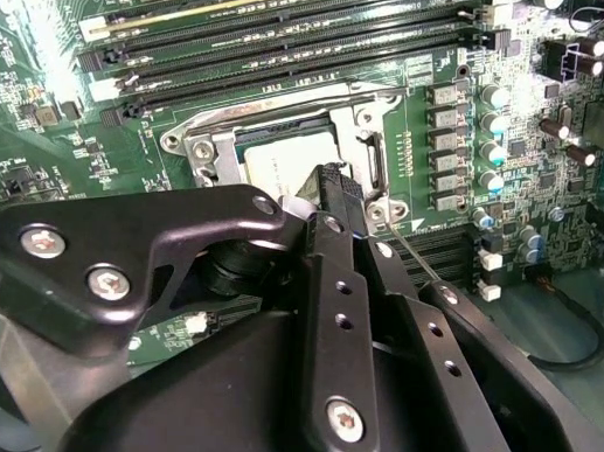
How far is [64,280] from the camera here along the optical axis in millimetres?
69

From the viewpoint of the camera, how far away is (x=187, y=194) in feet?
0.34

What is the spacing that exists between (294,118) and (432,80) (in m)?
0.06

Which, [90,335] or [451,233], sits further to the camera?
[451,233]

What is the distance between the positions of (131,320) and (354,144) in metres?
0.14

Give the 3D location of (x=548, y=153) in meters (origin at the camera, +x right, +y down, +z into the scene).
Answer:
(0.117, -0.034, 0.219)

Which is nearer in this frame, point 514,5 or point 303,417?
point 303,417

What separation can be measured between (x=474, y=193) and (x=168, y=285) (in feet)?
0.56

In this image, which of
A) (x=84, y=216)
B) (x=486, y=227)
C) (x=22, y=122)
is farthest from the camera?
(x=486, y=227)

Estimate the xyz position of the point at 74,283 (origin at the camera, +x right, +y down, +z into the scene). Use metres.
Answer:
(-0.034, 0.009, 0.069)

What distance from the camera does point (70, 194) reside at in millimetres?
199

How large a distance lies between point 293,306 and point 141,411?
4.5 centimetres

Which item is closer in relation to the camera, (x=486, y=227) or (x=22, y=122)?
(x=22, y=122)

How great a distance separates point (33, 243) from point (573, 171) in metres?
0.23

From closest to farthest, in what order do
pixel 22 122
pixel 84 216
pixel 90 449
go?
pixel 90 449 → pixel 84 216 → pixel 22 122

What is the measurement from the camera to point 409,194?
22.0 centimetres

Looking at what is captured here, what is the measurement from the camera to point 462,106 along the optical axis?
20.0 centimetres

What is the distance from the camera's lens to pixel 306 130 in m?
0.19

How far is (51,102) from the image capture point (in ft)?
0.59

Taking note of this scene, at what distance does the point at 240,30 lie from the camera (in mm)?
172

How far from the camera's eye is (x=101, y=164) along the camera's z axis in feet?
0.63

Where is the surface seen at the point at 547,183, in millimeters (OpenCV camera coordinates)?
(120, -21, 226)

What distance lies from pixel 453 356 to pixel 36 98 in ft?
0.57
